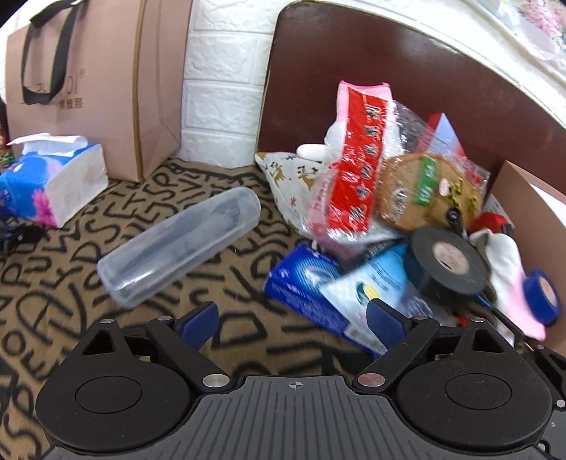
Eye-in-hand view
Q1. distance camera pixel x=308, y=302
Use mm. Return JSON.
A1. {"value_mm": 174}

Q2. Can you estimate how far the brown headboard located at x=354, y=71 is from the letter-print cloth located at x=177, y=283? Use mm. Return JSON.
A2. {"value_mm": 309}

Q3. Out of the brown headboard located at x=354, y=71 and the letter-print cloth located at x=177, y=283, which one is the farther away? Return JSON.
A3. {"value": "brown headboard"}

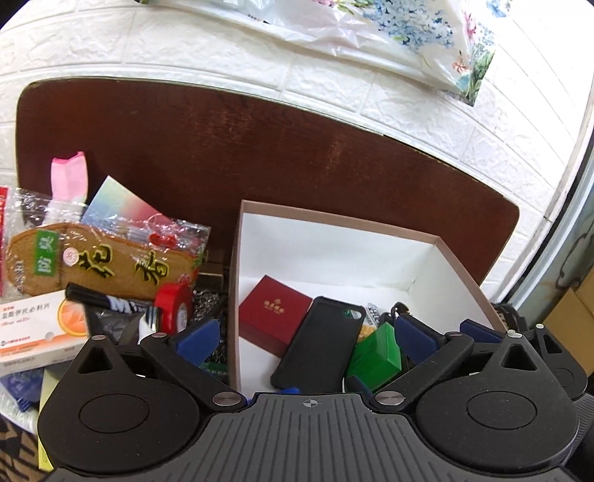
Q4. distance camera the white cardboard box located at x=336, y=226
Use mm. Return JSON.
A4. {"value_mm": 360}

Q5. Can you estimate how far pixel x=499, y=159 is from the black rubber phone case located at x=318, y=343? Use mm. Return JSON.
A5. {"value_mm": 456}

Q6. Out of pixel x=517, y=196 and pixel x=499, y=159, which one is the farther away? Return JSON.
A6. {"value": "pixel x=517, y=196"}

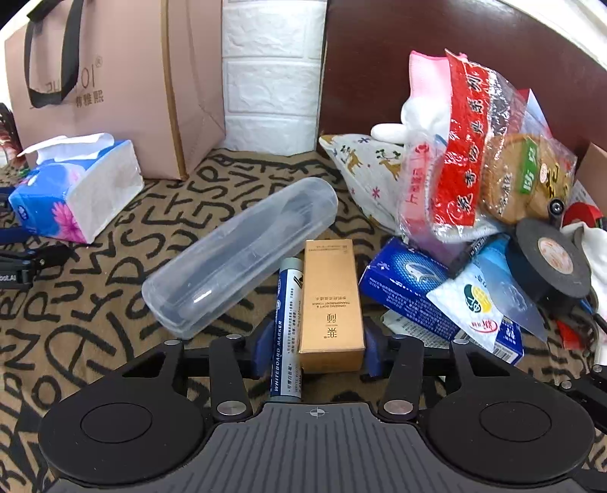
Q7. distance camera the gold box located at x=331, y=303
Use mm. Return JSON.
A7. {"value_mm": 134}

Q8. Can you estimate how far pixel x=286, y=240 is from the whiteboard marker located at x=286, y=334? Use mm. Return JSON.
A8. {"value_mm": 80}

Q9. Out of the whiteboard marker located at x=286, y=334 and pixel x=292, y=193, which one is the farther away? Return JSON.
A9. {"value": "pixel x=292, y=193"}

